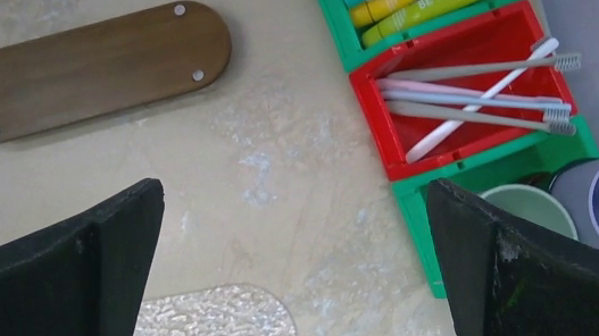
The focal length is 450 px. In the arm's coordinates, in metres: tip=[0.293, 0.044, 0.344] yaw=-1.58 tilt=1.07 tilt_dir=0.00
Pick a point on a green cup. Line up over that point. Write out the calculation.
Green cup: pixel (531, 203)
Spot straight below the gripper: (304, 211)
Offset right in the image ≈ 0.185 m
Offset up in the image ≈ 0.002 m
Image right, in the arm's axes = (cos(yaw), sin(yaw)) = (cos(-1.58), sin(-1.58)) = (-0.009, -1.000)
Image up, in the arm's axes = (-sin(yaw), cos(yaw)) = (1.000, -0.009)
Move = offset right × image right + offset up × image up = 0.185 × (-0.009, -1.000) + 0.002 × (1.000, -0.009) = (0.000, -0.185) m
Target = tip + move = (0.293, 0.044) + (0.000, -0.185) = (0.293, -0.141) m
Distance to move = √(0.000² + (-0.185)²) = 0.185 m
Lined up before the move (within 0.02 m)? 0.185 ≥ 0.02, so no
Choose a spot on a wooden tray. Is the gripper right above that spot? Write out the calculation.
Wooden tray: pixel (155, 55)
Spot straight below the gripper: (304, 211)
Offset right in the image ≈ -0.157 m
Offset up in the image ≈ 0.165 m
Image right, in the arm's axes = (cos(yaw), sin(yaw)) = (cos(-1.58), sin(-1.58)) = (-0.009, -1.000)
Image up, in the arm's axes = (-sin(yaw), cos(yaw)) = (1.000, -0.009)
Move = offset right × image right + offset up × image up = -0.157 × (-0.009, -1.000) + 0.165 × (1.000, -0.009) = (0.166, 0.156) m
Target = tip + move = (0.293, 0.044) + (0.166, 0.156) = (0.459, 0.200) m
Distance to move = √(0.166² + 0.156²) = 0.228 m
Lined up (within 0.02 m)? 0.228 ≥ 0.02, so no
